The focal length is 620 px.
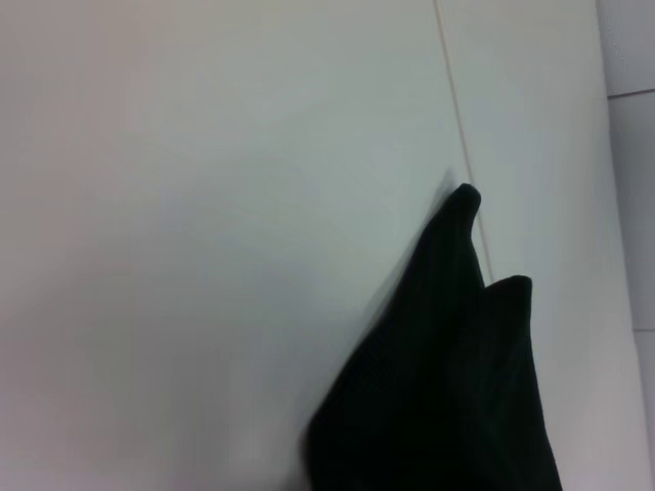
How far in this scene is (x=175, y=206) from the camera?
143 millimetres

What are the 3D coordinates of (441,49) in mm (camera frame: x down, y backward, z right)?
(-97, -303, 58)

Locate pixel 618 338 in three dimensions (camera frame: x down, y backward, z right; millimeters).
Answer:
(110, -782, 370)

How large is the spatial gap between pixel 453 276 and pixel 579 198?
376 mm

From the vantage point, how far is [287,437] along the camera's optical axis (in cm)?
17.5

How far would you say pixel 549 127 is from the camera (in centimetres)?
50.5

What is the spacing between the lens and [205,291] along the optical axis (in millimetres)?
150

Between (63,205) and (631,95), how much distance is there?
2.747ft

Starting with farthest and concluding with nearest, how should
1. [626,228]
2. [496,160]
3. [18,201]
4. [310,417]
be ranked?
[626,228] > [496,160] > [310,417] > [18,201]

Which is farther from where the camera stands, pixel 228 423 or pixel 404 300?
pixel 404 300

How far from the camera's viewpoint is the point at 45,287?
0.11m

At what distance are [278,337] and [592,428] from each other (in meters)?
0.50

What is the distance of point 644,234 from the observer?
87.6 centimetres

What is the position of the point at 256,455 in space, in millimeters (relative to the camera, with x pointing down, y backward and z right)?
(54, -163, -17)

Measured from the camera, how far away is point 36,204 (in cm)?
11.3

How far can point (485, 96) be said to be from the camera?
14.20 inches

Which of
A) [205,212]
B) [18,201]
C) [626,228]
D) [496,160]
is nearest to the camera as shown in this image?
[18,201]

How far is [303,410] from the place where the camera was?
0.18 metres

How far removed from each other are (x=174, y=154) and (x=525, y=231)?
1.065 ft

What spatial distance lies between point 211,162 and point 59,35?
0.150 feet

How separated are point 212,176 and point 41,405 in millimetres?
67

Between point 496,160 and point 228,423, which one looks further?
point 496,160

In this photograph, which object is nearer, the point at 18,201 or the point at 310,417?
the point at 18,201
